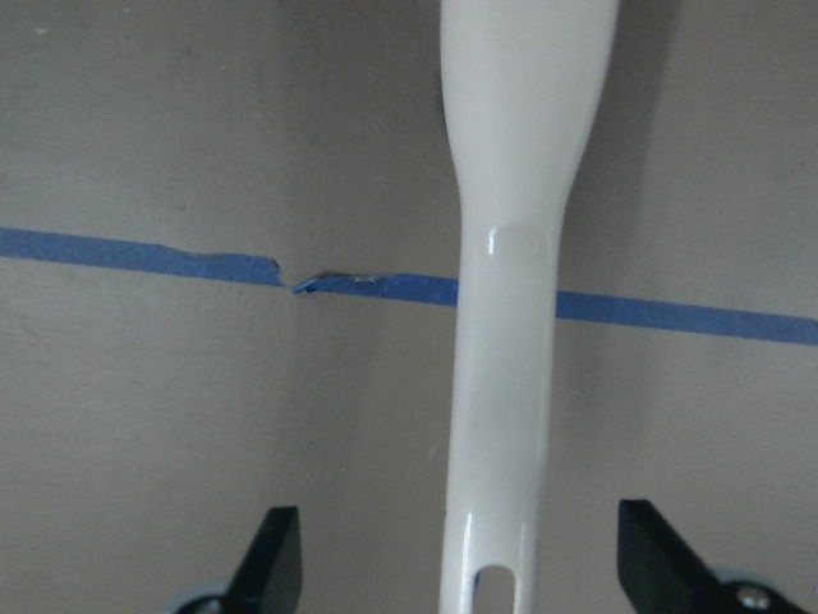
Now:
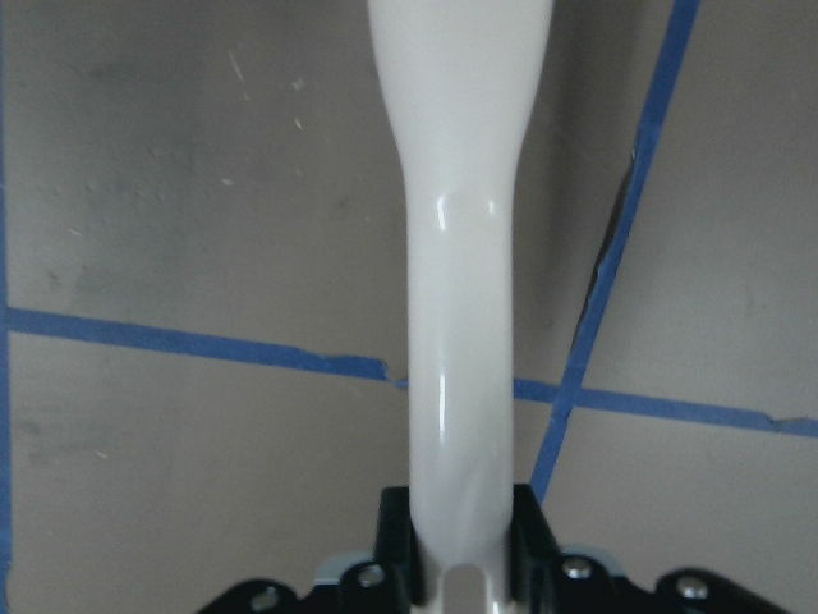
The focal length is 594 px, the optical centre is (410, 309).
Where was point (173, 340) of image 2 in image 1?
[12, 241]
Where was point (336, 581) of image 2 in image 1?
on the gripper
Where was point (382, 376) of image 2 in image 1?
[275, 280]
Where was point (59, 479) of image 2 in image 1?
out of view
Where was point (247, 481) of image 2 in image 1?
[133, 418]
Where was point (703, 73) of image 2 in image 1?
out of view
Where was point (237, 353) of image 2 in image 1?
[89, 255]
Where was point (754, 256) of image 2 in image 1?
[785, 81]
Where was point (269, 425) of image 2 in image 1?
[145, 347]
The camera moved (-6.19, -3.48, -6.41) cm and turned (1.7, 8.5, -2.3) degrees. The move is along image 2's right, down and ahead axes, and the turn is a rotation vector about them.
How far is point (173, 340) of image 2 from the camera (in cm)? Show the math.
Match in image 1: (12, 241)
Lens distortion: small
Without the rotation = (12, 241) rotated by (-1.7, -8.5, 2.3) degrees = (-126, 232)
Disparity in x = -126 - 173 = -299 px
Pixels from centre = -126 - 410 = -536 px
Depth = (focal length · move right - pixels from centre · move ahead) / disparity = (594 · (-6.19) - (-536) · (-6.41)) / (-299) = (-3676.86 - 3435.76) / (-299) = -7112.62 / (-299) = 23.8 cm
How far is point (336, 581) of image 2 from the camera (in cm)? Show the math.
Match in image 1: it moves with the camera, so can't triangulate
Depth ≈ 11.2 cm
